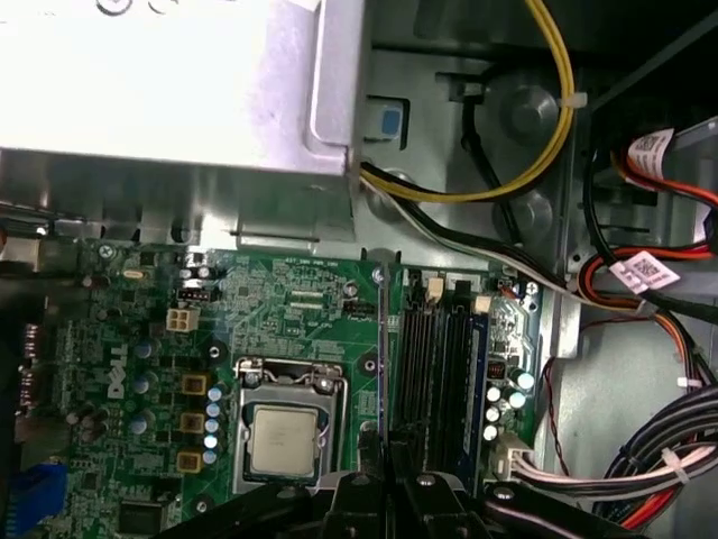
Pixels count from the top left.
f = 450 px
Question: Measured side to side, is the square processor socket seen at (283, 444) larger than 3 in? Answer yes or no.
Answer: No.

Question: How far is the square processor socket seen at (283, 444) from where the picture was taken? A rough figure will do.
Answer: Looks like 8 in.

